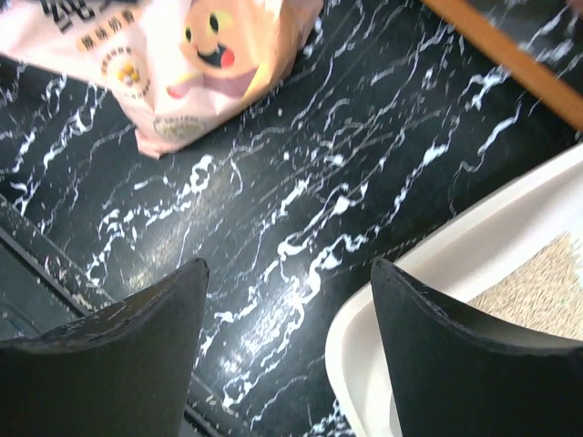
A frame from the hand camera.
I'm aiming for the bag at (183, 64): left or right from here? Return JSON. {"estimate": "left"}
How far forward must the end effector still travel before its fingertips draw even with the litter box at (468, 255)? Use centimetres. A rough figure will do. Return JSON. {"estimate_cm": 10}
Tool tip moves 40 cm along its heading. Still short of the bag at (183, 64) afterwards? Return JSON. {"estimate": false}
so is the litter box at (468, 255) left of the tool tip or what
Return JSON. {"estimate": false}
